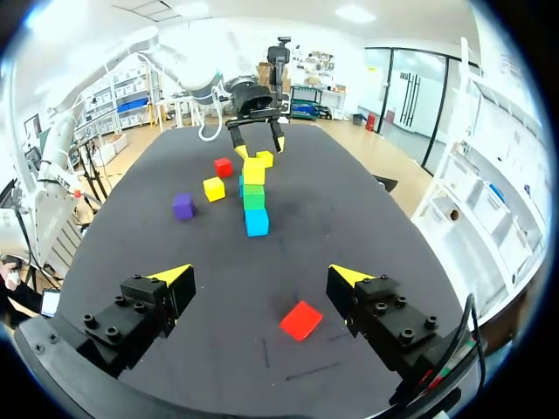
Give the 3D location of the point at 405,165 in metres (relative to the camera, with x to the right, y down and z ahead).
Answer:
(2.447, -0.670, 2.551)

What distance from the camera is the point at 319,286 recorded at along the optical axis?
211mm

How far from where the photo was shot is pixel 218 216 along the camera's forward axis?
30.0 centimetres

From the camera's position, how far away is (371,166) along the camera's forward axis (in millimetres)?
2330

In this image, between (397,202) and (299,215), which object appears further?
(397,202)

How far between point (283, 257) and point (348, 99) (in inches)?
218.44

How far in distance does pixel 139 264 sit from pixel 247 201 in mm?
190

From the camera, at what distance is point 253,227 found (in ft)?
0.861

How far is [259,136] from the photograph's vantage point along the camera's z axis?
1.957ft

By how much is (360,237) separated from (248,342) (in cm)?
23.1

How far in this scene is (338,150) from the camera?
1.814ft

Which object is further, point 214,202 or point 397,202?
point 397,202

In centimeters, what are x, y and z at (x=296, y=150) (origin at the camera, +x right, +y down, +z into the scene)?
(8.5, -15.5, 52.2)

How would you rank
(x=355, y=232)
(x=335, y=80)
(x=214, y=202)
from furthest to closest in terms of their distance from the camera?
(x=335, y=80)
(x=214, y=202)
(x=355, y=232)

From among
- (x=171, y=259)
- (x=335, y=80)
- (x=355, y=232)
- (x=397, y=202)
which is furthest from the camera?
(x=335, y=80)

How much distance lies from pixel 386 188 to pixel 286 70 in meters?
3.928

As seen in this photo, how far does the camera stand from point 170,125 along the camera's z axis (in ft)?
10.645

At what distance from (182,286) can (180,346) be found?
5.29 inches

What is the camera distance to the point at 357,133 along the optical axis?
11.564 feet

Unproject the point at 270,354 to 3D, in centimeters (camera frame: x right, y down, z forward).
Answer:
(0.3, 15.8, 14.4)

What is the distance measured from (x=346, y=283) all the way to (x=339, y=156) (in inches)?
20.02

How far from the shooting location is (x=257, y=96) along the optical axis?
1.090 feet

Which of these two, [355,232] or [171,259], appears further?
[355,232]
